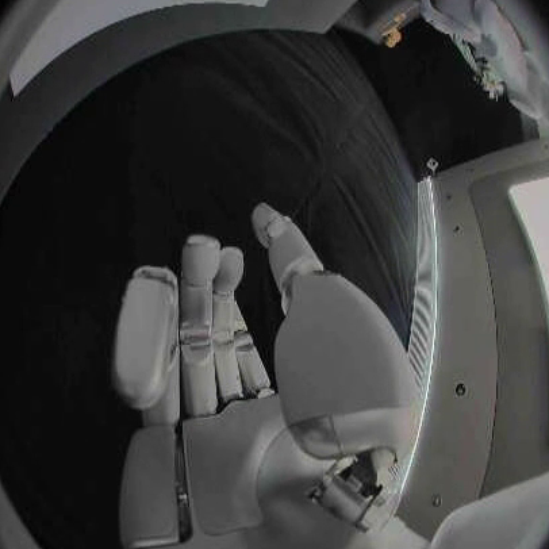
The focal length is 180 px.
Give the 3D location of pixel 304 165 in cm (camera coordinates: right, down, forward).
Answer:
(15.4, -44.7, 87.5)

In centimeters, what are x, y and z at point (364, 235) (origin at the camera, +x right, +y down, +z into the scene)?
(58.3, -20.7, 110.3)

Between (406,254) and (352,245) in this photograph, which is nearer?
(352,245)

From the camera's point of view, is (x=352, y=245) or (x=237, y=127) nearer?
(x=237, y=127)

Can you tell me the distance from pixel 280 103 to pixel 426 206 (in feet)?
7.42

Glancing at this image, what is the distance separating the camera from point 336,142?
1031 mm

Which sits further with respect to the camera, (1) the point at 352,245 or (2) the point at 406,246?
(2) the point at 406,246

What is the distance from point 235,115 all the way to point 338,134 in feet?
2.37

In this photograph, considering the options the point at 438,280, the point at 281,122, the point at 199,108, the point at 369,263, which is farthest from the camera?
the point at 438,280

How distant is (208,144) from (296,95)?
636 mm

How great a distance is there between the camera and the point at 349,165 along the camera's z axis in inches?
42.70

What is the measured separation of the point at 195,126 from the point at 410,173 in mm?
2549

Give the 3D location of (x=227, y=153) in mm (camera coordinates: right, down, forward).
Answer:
(-185, -390, 667)

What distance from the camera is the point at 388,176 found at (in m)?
1.44

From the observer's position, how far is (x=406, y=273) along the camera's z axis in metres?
1.48

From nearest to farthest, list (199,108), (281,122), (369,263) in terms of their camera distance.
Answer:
(199,108)
(281,122)
(369,263)

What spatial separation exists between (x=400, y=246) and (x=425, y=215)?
996 millimetres

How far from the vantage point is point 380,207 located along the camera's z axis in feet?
4.16

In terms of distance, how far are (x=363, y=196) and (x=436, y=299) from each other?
124.3cm

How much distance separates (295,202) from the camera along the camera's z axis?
82.6 centimetres

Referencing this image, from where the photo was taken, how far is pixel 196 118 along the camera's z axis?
23.55 inches

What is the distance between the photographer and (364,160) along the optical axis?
120.7cm

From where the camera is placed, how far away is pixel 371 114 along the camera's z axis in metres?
1.42
